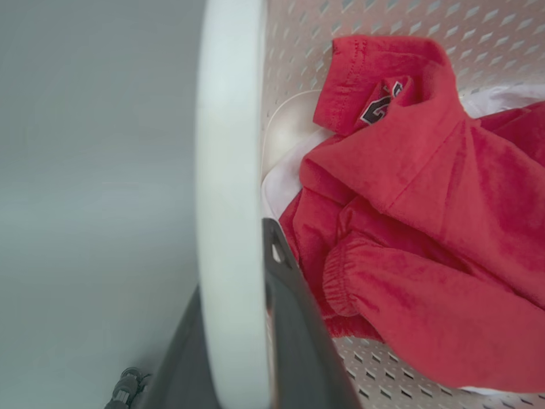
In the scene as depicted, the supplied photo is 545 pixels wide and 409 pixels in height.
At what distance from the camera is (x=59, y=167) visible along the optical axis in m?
0.28

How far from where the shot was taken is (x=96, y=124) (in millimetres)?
281

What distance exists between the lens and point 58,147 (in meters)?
0.28

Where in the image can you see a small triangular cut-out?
(277, 253)

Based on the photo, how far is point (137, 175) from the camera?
0.941ft

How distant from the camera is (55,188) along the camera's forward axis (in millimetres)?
276

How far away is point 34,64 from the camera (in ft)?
0.89

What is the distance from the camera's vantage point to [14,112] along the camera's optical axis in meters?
0.27

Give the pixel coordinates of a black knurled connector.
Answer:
[124, 389]

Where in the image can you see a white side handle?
(229, 141)

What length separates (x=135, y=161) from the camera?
286 mm

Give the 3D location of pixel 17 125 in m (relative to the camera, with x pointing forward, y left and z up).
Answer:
(0.268, 0.267, 0.084)
